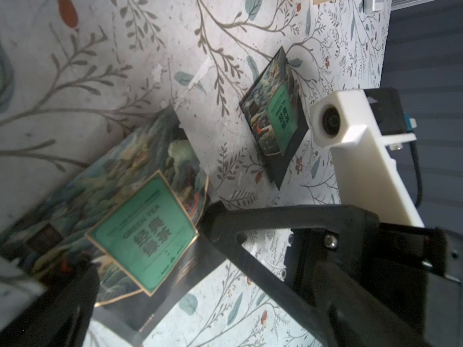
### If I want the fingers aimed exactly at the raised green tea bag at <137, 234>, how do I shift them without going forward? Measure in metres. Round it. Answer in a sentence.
The move is 0.03 m to the left and 0.00 m up.

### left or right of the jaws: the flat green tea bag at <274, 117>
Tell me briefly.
right

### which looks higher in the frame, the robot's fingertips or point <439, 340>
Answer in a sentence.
In the frame, the robot's fingertips appear higher than point <439, 340>.

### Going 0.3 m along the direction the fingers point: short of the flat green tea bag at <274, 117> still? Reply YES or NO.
NO

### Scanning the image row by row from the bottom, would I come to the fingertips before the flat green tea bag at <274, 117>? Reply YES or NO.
YES.

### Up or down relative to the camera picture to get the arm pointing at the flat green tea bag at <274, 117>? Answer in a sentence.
Shift up.

